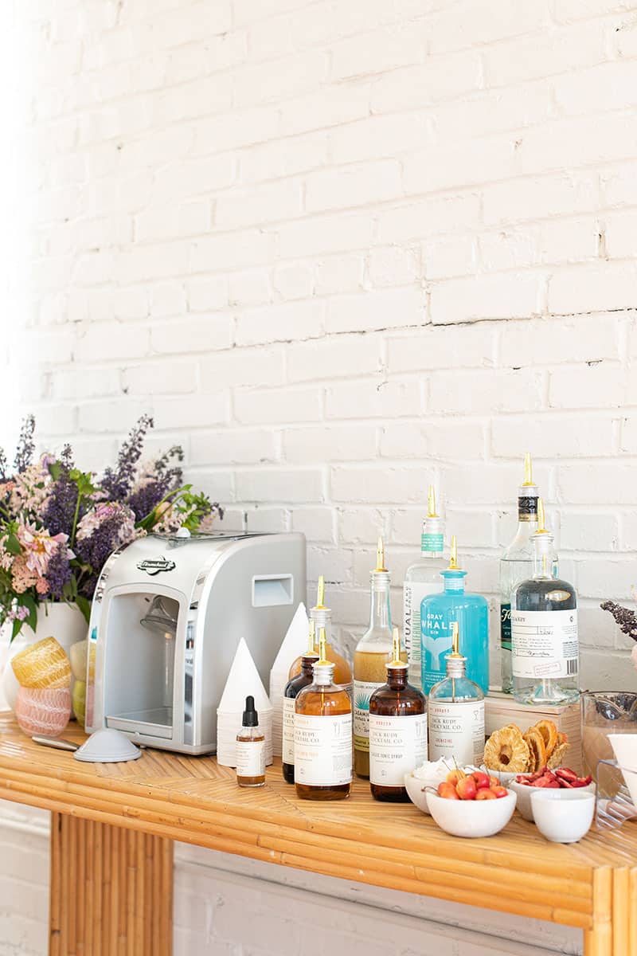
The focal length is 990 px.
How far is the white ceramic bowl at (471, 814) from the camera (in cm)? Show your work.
Opposite edges: (428, 810), (515, 808)
Real span ≈ 8.9 cm
Span in pixels = √((515 − 428)² + (810 − 808)²) = 87 px
Depth = focal length × real span ÷ span in pixels = 990 × 8.9 ÷ 87 = 101.3 cm
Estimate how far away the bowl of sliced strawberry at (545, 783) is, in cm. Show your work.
Opposite edges: (520, 816), (588, 776)
Real span ≈ 8.6 cm
Span in pixels = √((588 − 520)² + (816 − 776)²) = 79 px
Depth = focal length × real span ÷ span in pixels = 990 × 8.6 ÷ 79 = 107.8 cm
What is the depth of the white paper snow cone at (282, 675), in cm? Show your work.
Opposite edges: (307, 612), (271, 745)
Real span ≈ 19.4 cm
Span in pixels = √((307 − 271)² + (745 − 612)²) = 138 px
Depth = focal length × real span ÷ span in pixels = 990 × 19.4 ÷ 138 = 139.2 cm
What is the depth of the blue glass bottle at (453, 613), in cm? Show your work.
Opposite edges: (454, 538), (426, 695)
Real span ≈ 21.0 cm
Span in pixels = √((454 − 426)² + (695 − 538)²) = 159 px
Depth = focal length × real span ÷ span in pixels = 990 × 21.0 ÷ 159 = 130.8 cm
